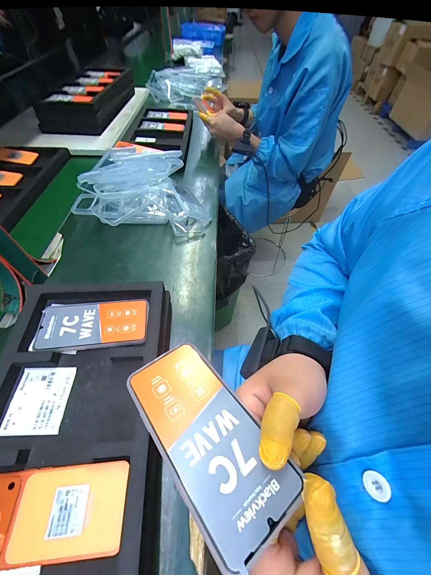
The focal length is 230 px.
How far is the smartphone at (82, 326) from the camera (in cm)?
36.7
